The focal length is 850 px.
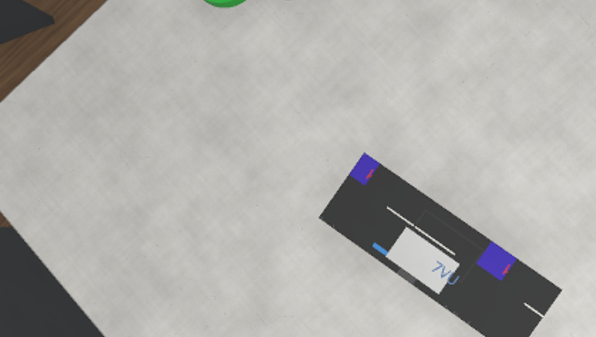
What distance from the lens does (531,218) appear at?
76.8 centimetres

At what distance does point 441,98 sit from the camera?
0.790 metres

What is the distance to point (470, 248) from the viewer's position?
27.83 inches

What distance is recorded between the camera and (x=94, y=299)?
0.833 metres

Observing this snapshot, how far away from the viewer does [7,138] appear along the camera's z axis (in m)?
0.861

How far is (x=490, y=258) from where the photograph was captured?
0.704m

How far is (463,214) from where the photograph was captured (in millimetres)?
778
